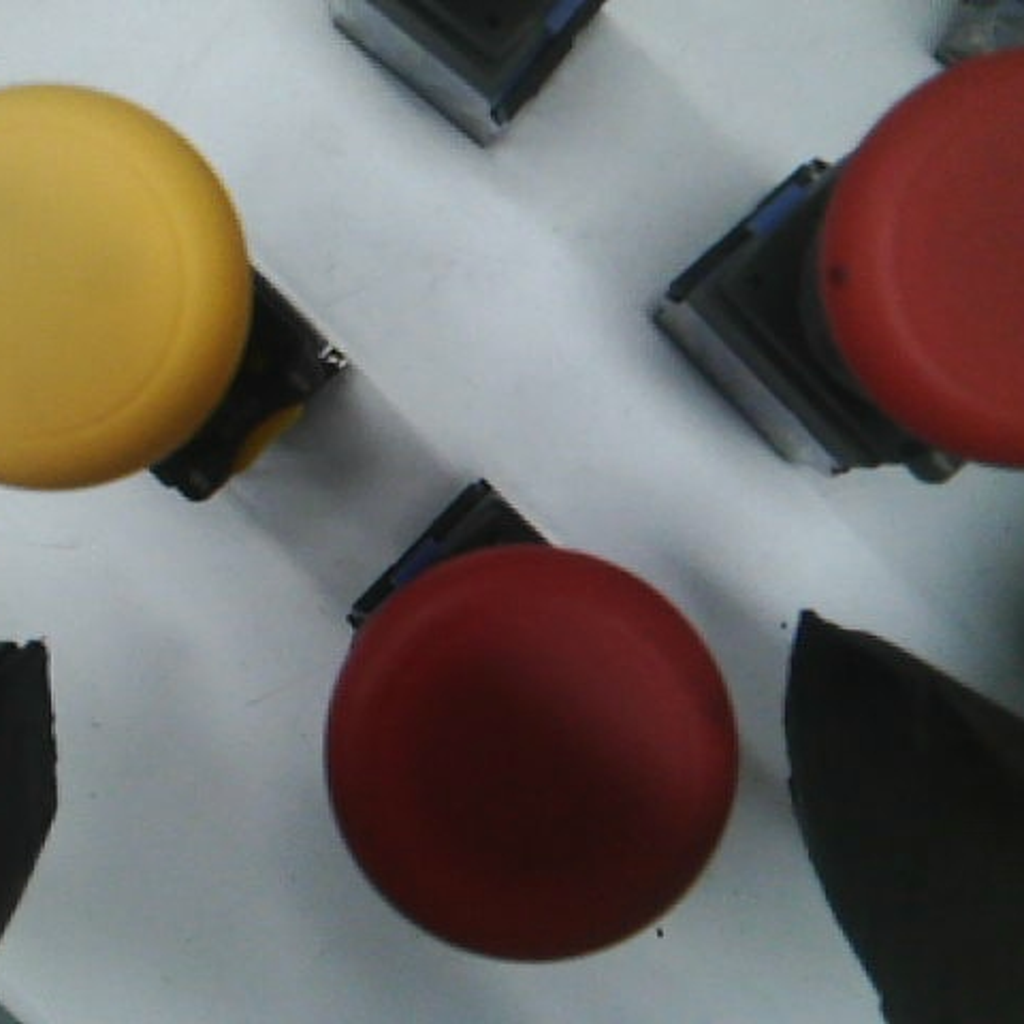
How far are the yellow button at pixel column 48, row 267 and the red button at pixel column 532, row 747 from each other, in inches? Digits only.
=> 2.5
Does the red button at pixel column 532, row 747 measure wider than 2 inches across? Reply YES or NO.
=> NO.
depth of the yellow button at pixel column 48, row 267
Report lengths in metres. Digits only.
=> 0.096
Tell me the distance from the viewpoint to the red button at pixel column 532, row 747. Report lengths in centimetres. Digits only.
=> 9.7
